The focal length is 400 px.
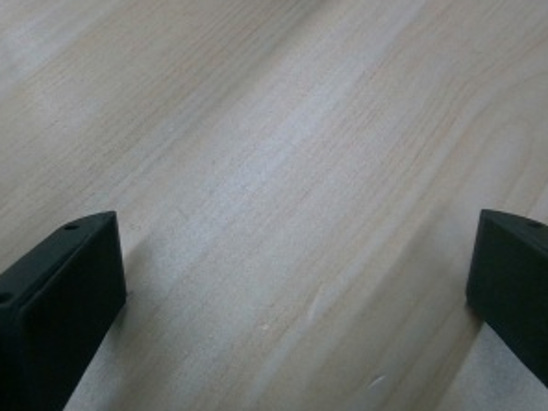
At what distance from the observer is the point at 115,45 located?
130 mm

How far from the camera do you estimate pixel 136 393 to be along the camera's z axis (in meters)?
0.09

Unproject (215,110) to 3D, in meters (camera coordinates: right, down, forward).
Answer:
(-0.018, -0.029, 0.122)

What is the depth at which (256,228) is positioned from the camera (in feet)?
0.35

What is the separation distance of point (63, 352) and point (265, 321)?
0.154 ft

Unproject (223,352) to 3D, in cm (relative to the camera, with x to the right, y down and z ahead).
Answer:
(-1.2, 3.5, 9.6)

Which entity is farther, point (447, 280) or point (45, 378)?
point (447, 280)

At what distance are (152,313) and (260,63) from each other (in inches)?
3.24

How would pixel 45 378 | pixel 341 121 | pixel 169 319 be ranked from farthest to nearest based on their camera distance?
1. pixel 341 121
2. pixel 169 319
3. pixel 45 378

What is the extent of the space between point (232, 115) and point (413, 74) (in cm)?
6.0

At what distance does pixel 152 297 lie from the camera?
3.96 inches

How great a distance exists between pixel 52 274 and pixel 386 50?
117 millimetres

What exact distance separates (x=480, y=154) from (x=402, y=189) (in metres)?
0.03

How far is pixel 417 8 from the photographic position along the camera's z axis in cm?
14.0

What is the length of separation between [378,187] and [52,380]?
0.291ft

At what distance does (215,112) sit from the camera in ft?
0.40

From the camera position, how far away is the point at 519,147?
0.12 metres

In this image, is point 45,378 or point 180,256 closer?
point 45,378

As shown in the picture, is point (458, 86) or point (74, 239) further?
point (458, 86)

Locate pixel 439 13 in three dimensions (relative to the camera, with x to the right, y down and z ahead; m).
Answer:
(0.057, -0.066, 0.139)

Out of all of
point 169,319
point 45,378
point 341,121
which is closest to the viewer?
point 45,378

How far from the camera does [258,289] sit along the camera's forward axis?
10.2 cm

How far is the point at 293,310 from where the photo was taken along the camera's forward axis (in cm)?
10.1
